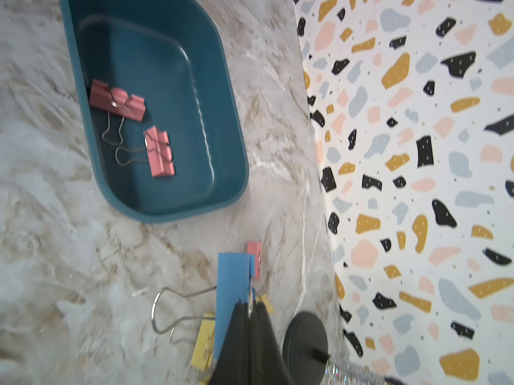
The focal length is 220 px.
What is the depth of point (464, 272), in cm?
36.5
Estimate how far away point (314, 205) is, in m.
0.485
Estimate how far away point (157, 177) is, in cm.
26.3
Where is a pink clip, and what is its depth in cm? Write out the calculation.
Position in the image: (111, 100)
Endpoints: (112, 113), (121, 89)
Size in the image = √((121 − 112)² + (113 − 89)²) = 26 px
Actual size ≈ 2.8 cm
Depth = focal length × actual size / size in the image = 220 × 2.8 / 26 = 23.7 cm
